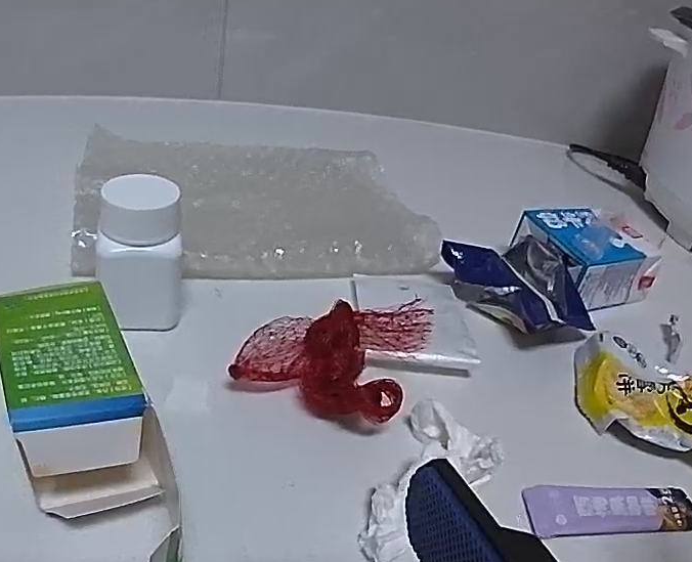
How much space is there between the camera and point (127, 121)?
50.8cm

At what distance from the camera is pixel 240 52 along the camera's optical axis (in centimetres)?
56.0

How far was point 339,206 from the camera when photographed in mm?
419

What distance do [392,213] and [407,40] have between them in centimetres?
25.4

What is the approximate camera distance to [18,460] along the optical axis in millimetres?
211

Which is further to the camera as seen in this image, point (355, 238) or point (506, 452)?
point (355, 238)

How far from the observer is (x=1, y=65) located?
500 mm

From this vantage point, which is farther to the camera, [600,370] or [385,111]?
[385,111]

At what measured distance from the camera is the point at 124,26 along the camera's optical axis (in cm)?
51.6

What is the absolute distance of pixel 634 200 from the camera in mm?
624

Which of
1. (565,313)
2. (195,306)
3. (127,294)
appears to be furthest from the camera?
(565,313)

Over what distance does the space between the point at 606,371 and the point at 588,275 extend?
7.3 centimetres

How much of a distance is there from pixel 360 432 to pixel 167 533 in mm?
98

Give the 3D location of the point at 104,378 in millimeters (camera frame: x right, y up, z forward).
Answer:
(-79, -33, 196)

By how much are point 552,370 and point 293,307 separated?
0.496 feet

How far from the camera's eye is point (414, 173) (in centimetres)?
52.4

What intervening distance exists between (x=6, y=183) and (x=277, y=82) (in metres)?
0.292

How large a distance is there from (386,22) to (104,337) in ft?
1.553

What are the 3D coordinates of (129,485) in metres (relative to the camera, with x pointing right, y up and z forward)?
(-0.074, -0.073, 0.204)

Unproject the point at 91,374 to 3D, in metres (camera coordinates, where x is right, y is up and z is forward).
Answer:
(-0.084, -0.031, 0.195)

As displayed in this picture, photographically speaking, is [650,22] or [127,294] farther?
[650,22]

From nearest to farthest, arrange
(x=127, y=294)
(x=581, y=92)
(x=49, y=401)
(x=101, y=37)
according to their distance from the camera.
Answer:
(x=49, y=401)
(x=127, y=294)
(x=101, y=37)
(x=581, y=92)

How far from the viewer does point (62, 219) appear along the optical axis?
0.360 meters
